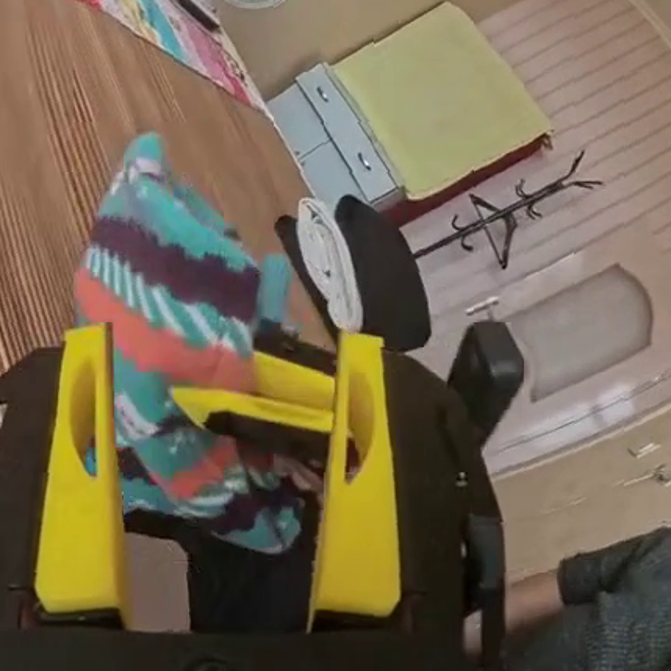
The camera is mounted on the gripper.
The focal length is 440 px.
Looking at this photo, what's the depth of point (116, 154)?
Around 59cm.

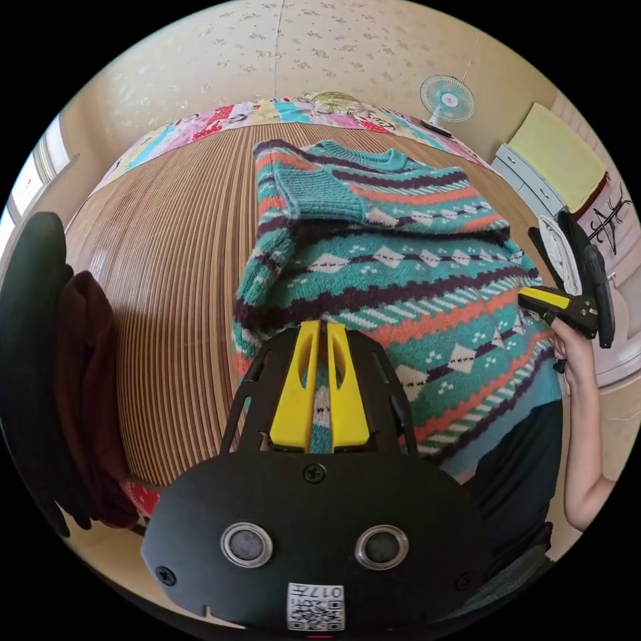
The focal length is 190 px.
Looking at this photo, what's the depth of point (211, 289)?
Around 21cm.

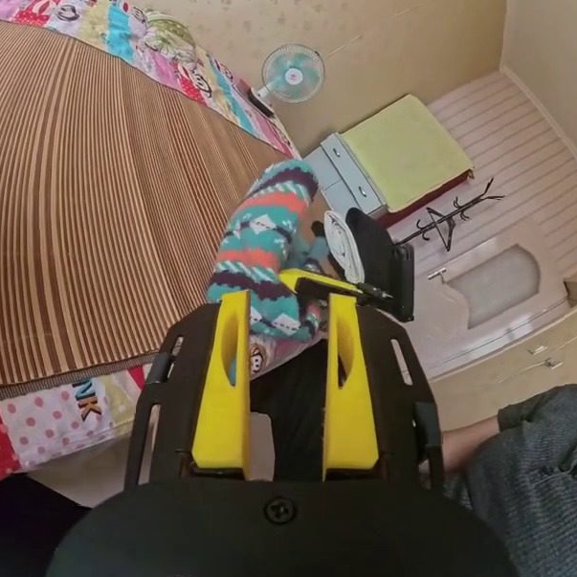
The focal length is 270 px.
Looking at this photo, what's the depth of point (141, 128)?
Around 55cm.

